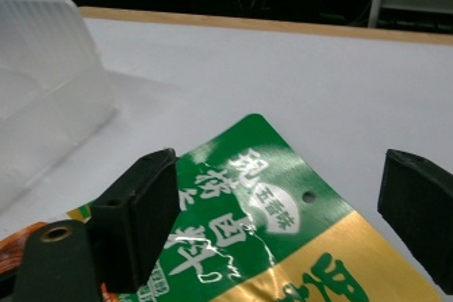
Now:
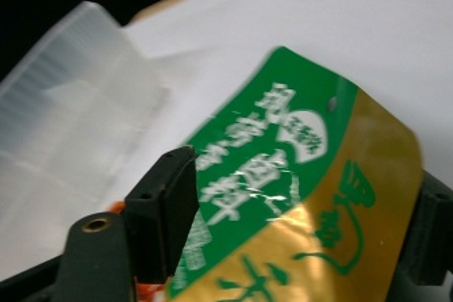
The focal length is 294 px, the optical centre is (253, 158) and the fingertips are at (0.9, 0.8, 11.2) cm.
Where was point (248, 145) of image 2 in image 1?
[216, 200]
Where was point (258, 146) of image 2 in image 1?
[229, 205]
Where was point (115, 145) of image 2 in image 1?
[46, 155]
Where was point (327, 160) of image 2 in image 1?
[300, 240]
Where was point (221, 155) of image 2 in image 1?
[187, 202]
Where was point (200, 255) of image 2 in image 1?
out of view
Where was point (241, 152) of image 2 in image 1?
[209, 205]
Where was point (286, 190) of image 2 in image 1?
[254, 255]
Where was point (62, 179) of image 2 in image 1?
out of view
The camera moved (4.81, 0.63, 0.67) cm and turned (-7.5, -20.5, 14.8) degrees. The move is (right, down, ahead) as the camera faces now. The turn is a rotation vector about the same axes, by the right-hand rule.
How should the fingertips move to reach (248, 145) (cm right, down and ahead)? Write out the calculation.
Same point in image 1: (216, 200)
Lens distortion: small
With the camera's turn undone = (216, 200) rotated by (7.5, 20.5, -14.8) degrees = (329, 156)
Shift in x = 329 - 248 = 81 px
Pixels from centre = 329 - 253 = 76 px
Depth = (focal length × move right - pixels from centre × move ahead) / shift = (294 × 4.81 - 76 × 0.67) / 81 = (1414.14 - 50.92) / 81 = 1363.22 / 81 = 16.8 cm
Right of the camera = (x - centre x) × depth / focal length = (248 - 253) × 16.8 / 294 = -0.3 cm
Down from the camera = (y - centre y) × depth / focal length = (145 - 158) × 16.8 / 294 = -0.7 cm
From the fingertips = (right, down, depth) - fingertips = (-0.3, -0.7, 16.8) - (0.9, 0.8, 11.2) = (-1.2, -1.5, 5.6) cm
Is that point where the fingertips would close? no
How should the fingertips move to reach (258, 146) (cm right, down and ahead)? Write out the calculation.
Same point in image 1: (229, 205)
Lens distortion: small
With the camera's turn undone = (229, 205) rotated by (7.5, 20.5, -14.8) degrees = (343, 158)
Shift in x = 343 - 258 = 85 px
Pixels from centre = 343 - 253 = 90 px
Depth = (focal length × move right - pixels from centre × move ahead) / shift = (294 × 4.81 - 90 × 0.67) / 85 = (1414.14 - 60.3) / 85 = 1353.84 / 85 = 15.9 cm
Right of the camera = (x - centre x) × depth / focal length = (258 - 253) × 15.9 / 294 = 0.3 cm
Down from the camera = (y - centre y) × depth / focal length = (146 - 158) × 15.9 / 294 = -0.6 cm
From the fingertips = (right, down, depth) - fingertips = (0.3, -0.6, 15.9) - (0.9, 0.8, 11.2) = (-0.6, -1.4, 4.7) cm
Is that point where the fingertips would close? no
